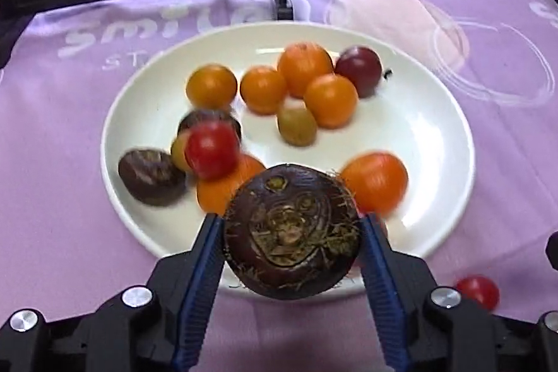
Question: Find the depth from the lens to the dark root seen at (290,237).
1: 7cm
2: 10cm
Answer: 2

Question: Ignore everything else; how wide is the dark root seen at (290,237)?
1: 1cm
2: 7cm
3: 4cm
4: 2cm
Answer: 3

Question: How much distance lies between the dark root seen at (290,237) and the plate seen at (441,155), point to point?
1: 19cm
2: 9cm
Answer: 1

